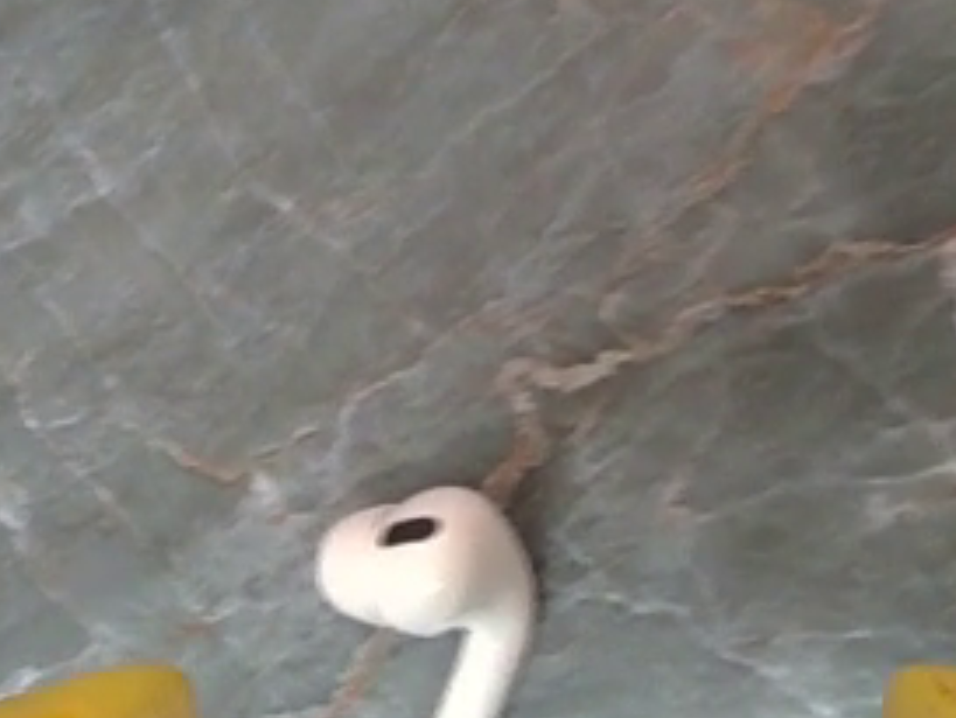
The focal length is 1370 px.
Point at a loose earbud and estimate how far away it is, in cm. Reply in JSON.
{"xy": [432, 593], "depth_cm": 13.8}
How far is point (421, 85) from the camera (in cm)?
15.0
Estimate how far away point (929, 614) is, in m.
0.14
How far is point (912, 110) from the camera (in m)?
0.14
